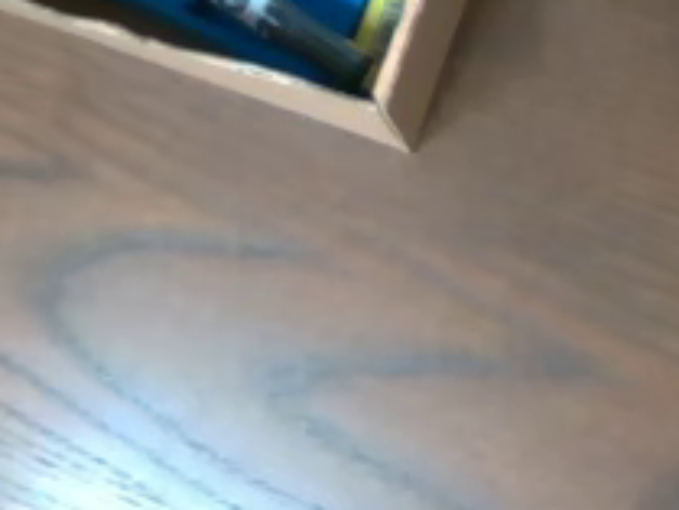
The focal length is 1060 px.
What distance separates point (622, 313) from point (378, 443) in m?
0.095

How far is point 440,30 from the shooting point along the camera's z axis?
0.333 metres

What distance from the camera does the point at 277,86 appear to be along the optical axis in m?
0.318

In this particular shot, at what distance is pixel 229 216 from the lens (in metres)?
0.386

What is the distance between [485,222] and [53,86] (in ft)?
0.557

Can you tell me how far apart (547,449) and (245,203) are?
13.6 centimetres

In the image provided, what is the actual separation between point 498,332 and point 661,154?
84 mm

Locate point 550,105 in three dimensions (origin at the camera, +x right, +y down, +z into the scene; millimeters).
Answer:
(75, -54, 371)

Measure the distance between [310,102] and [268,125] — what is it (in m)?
0.057

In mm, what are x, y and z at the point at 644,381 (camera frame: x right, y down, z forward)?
(104, 42, 364)

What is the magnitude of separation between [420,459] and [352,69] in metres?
0.137

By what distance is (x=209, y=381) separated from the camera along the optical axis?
385 mm

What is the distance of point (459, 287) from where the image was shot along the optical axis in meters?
0.374

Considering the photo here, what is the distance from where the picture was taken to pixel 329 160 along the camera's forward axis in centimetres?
38.2

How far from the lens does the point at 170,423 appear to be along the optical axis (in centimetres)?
38.7

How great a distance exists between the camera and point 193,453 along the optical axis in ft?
1.264

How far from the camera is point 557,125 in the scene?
37.1cm

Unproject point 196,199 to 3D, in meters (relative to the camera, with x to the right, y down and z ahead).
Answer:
(-0.052, -0.021, 0.388)
